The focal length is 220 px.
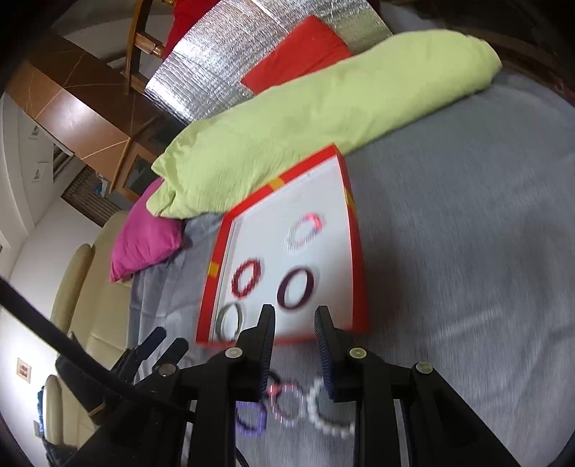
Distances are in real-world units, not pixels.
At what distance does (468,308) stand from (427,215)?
10.0 centimetres

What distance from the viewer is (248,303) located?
0.295m

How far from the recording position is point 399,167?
9.25 inches

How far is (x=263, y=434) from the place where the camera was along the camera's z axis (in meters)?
0.178

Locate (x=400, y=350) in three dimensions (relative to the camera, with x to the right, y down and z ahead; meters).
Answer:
(0.085, 0.076, 0.146)

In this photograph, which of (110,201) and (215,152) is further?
(110,201)

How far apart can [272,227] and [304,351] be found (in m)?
0.200

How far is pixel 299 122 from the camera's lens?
12.47 inches

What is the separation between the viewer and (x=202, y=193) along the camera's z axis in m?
0.436

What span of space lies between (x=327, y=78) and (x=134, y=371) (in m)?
0.514

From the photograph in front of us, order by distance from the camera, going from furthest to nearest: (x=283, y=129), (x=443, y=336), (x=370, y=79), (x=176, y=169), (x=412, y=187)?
1. (x=176, y=169)
2. (x=283, y=129)
3. (x=370, y=79)
4. (x=412, y=187)
5. (x=443, y=336)

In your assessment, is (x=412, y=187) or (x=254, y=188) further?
(x=254, y=188)

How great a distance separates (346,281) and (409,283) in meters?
0.061

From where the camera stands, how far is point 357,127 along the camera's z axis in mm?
280

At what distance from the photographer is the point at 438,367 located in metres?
0.119

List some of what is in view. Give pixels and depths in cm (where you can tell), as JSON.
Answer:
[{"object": "red-rimmed tray", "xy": [354, 251], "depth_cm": 19.4}, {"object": "white bead bracelet", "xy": [327, 413]}, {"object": "beige sofa", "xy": [86, 295]}, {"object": "pink-white bead bracelet", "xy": [304, 231]}, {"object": "red bead bracelet", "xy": [246, 277]}, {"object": "dark maroon bangle", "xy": [295, 288]}]

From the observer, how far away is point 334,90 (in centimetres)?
26.8

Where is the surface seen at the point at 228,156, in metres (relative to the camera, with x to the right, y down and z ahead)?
(-0.120, -0.185, 0.379)
